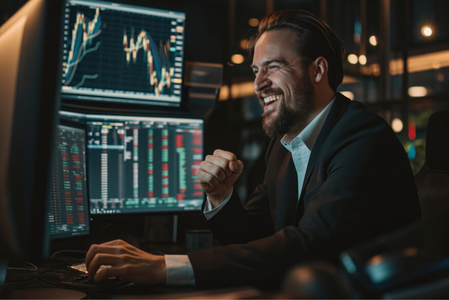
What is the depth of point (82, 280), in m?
0.994
